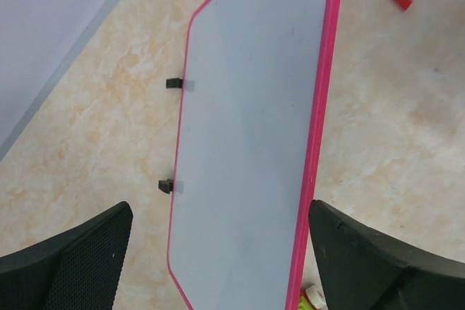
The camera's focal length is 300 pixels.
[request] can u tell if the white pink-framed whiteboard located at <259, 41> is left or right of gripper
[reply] Right.
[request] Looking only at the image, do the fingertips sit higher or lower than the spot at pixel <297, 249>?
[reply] Higher.
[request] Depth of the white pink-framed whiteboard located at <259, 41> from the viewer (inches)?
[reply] 9.1 inches.
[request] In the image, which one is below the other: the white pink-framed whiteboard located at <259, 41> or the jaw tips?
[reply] The jaw tips.
